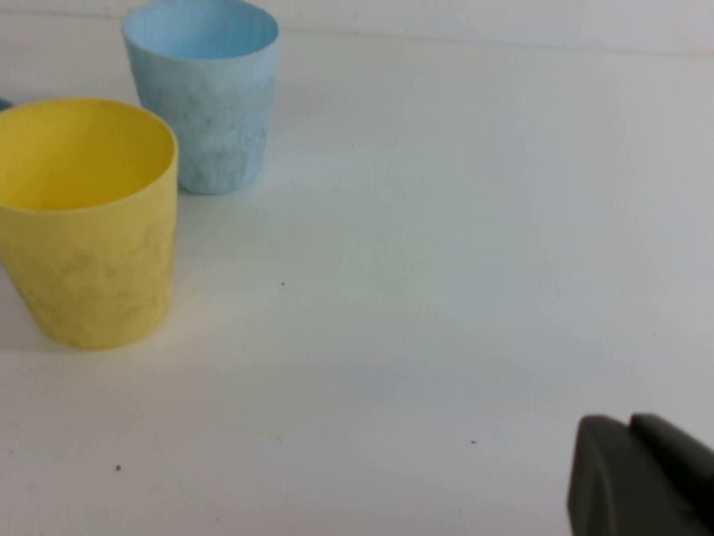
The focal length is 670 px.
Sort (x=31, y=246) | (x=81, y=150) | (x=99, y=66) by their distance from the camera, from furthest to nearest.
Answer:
(x=99, y=66) → (x=81, y=150) → (x=31, y=246)

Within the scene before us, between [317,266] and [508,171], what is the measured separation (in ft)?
0.521

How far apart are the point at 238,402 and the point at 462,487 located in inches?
3.81

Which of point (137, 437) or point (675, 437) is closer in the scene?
point (675, 437)

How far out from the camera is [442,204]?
401 mm

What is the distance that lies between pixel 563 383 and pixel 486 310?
0.052 meters

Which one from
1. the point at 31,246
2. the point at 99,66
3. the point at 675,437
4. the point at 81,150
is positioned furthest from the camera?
the point at 99,66

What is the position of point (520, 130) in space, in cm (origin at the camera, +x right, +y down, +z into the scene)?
(11.6, -10.7, 47.7)

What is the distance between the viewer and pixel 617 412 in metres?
0.298

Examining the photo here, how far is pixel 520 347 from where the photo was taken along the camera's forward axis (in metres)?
0.321

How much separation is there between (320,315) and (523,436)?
10.7 centimetres

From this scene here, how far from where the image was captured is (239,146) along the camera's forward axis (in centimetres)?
36.3

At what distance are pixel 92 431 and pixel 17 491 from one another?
3.3 centimetres

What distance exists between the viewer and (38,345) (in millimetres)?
293

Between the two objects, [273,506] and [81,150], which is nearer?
[273,506]

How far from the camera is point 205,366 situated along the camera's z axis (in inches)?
11.57

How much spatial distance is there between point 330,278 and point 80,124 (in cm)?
13.4

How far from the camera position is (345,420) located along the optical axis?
0.281 m

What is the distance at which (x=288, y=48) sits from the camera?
533 mm

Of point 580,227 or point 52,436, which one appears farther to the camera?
point 580,227

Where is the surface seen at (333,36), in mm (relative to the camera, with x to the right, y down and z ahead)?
(-18, -202, 558)

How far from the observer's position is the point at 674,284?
36.6cm

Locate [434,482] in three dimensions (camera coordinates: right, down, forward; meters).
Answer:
(0.031, 0.078, 0.264)
